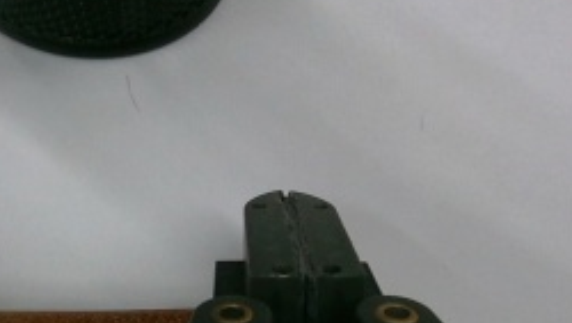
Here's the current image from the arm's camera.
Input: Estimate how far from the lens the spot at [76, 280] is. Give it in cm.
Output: 11.2 centimetres
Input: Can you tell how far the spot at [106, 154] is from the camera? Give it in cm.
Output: 12.8 centimetres
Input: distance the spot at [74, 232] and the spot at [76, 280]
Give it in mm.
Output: 12 millimetres
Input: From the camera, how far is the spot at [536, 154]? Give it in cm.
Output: 15.8 centimetres
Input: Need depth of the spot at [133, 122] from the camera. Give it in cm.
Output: 13.4 centimetres
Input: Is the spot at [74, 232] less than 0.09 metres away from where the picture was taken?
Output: No
